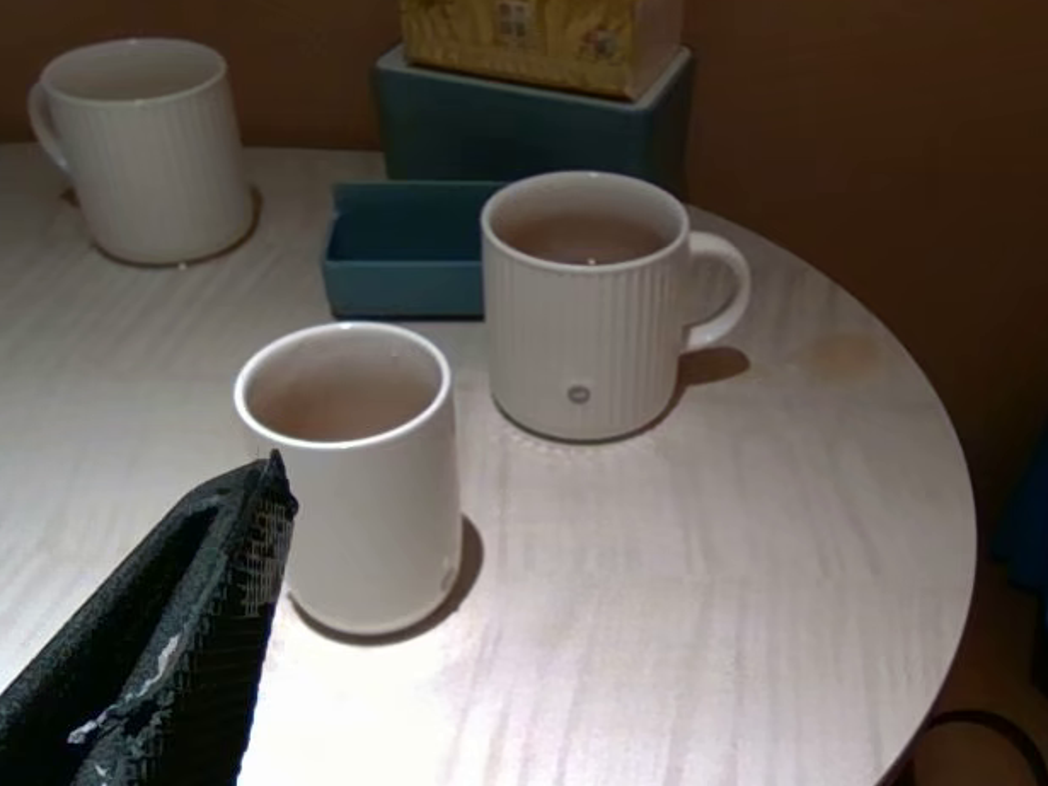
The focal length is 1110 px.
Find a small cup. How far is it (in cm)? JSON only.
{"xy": [346, 391], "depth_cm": 40.3}
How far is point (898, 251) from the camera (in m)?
0.703
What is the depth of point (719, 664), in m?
0.414
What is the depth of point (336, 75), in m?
0.664
